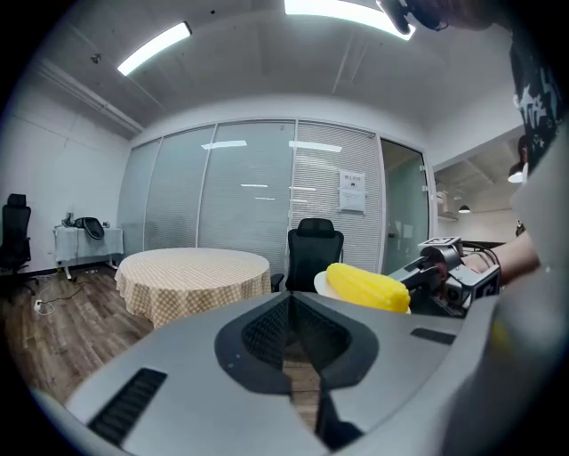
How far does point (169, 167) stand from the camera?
4.787ft

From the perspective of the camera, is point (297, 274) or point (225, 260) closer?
point (225, 260)

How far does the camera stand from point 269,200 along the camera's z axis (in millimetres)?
1422

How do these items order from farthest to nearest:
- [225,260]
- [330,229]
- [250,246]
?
1. [250,246]
2. [330,229]
3. [225,260]

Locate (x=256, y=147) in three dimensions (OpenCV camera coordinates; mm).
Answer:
(-353, -955, 1440)

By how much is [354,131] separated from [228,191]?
69.31 inches

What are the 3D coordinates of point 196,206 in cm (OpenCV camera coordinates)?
(-107.4, -25.8, 143.3)

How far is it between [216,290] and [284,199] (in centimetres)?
113.6

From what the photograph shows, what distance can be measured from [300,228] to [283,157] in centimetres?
85.8

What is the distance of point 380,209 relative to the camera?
4.577ft

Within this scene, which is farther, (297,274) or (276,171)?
(276,171)

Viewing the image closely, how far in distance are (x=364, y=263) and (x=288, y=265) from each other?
2.849 feet

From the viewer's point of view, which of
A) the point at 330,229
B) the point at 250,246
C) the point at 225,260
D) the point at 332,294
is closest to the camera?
the point at 332,294

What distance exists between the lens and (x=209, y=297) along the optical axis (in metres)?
0.444

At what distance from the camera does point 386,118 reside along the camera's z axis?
4.607 feet

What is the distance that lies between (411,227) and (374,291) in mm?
2203

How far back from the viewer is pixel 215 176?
4.726 ft

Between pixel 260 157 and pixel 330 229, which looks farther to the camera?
pixel 260 157

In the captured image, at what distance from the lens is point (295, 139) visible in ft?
4.693

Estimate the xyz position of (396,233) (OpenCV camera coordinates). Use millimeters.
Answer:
(1491, 85, 1523)

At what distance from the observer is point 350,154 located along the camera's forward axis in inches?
55.75

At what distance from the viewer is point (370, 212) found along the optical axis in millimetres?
1399

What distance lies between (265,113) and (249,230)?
153.1cm
